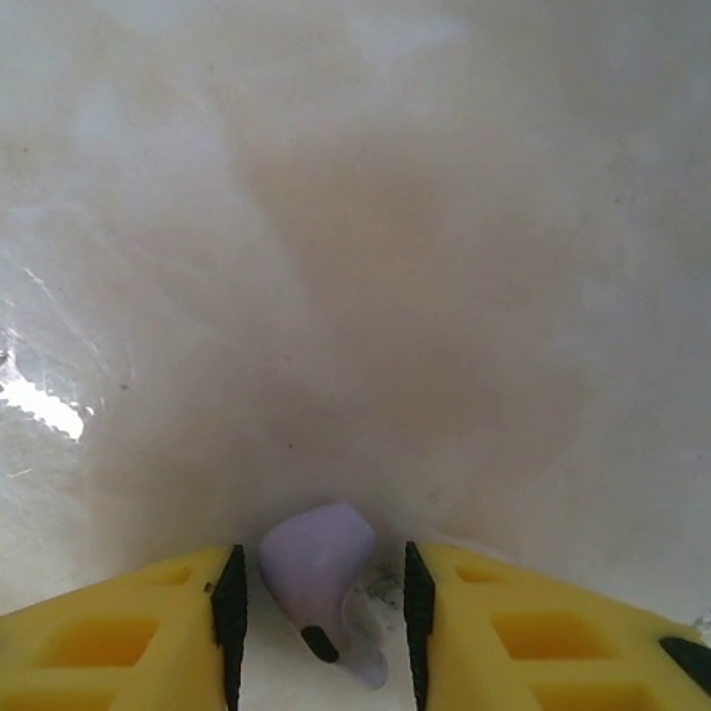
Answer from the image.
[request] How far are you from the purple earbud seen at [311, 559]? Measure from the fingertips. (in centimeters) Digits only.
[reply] 0.7
